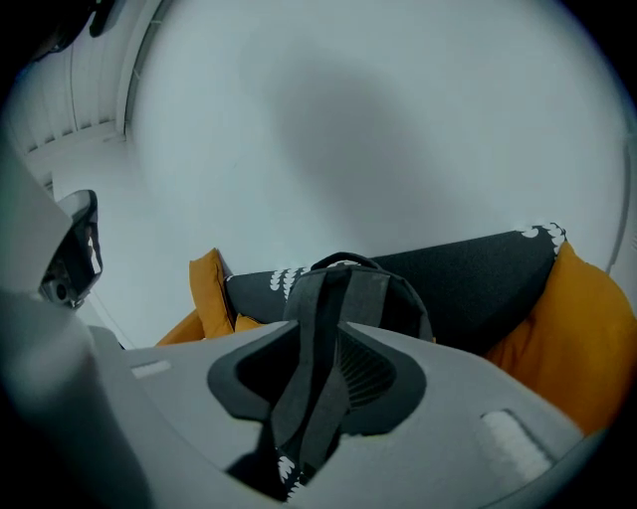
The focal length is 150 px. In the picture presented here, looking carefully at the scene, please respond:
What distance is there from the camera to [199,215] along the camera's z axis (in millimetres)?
583

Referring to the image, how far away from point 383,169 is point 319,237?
212 mm

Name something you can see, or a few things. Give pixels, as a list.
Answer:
- grey shoulder strap (333,396)

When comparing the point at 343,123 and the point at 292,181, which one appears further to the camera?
the point at 292,181

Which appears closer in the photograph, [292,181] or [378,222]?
[378,222]

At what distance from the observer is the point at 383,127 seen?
0.677 feet

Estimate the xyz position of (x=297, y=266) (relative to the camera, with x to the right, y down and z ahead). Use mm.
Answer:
(-67, 43, 465)

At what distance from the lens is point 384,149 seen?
226 mm

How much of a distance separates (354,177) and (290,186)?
157mm

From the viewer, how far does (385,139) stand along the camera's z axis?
0.216 meters

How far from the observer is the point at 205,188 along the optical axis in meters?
0.480

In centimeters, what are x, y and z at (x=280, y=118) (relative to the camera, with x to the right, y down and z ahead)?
(-8.6, -30.4, 26.6)

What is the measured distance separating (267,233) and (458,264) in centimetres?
48.5

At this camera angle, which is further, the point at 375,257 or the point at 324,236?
the point at 324,236

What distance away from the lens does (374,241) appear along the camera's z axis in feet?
1.060

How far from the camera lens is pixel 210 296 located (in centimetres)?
65.1

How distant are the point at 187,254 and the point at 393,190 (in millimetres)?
1250

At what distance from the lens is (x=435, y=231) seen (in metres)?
0.253
